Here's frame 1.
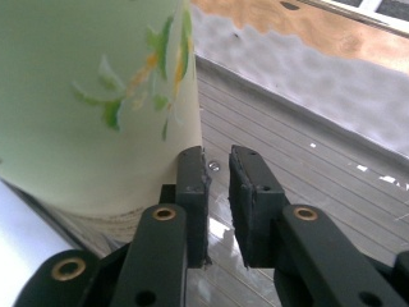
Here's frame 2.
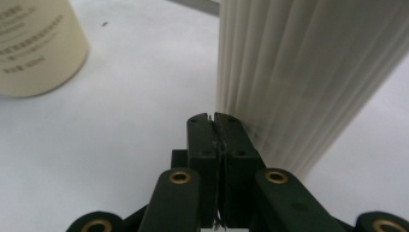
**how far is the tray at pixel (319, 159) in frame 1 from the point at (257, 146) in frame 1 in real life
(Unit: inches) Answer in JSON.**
{"estimate_in": 1.6}

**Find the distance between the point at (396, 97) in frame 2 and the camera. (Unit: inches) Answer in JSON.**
{"estimate_in": 6.8}

